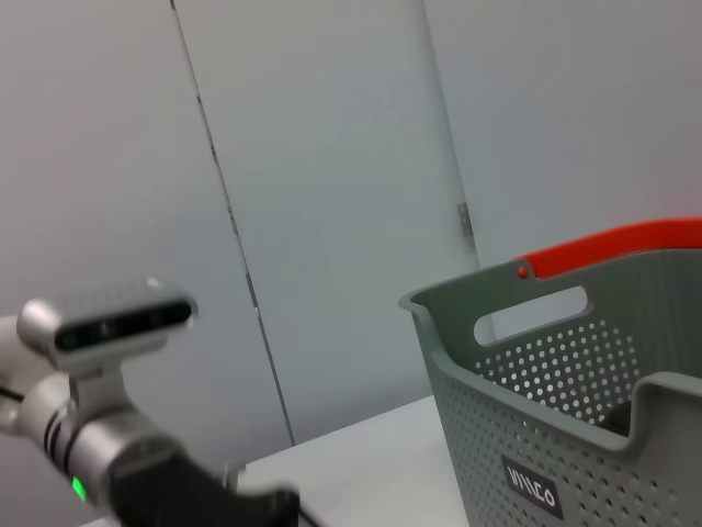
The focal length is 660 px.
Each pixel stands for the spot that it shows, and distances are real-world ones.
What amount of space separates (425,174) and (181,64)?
331mm

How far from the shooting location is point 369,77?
0.84 m

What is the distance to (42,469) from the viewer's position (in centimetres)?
82.4

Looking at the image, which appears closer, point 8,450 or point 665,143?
point 665,143

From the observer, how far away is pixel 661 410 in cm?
25.7

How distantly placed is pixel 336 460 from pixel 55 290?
393mm

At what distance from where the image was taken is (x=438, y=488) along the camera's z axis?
0.62 metres

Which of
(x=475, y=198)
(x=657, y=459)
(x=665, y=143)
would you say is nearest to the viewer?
(x=657, y=459)

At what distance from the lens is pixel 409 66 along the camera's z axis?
852 mm

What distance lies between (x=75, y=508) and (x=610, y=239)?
705 millimetres

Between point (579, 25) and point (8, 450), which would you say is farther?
point (8, 450)

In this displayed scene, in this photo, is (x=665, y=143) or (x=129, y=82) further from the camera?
(x=129, y=82)

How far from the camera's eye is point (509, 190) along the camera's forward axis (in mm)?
787

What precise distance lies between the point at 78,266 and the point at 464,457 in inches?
21.48

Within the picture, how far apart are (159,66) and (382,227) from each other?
13.21 inches

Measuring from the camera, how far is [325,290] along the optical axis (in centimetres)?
86.9

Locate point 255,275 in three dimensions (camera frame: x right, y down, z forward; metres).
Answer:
(-0.131, 0.012, 0.849)

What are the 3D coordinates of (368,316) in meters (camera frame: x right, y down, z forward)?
(0.014, 0.068, 0.883)

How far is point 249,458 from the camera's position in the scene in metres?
0.87

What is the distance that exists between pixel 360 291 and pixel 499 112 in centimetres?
28.6

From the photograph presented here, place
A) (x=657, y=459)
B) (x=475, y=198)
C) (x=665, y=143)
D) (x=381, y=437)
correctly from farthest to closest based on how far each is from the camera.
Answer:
(x=475, y=198)
(x=381, y=437)
(x=665, y=143)
(x=657, y=459)

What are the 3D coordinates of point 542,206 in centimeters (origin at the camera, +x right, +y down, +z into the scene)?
(20.5, -6.5, 74.1)

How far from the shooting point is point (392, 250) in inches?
34.58
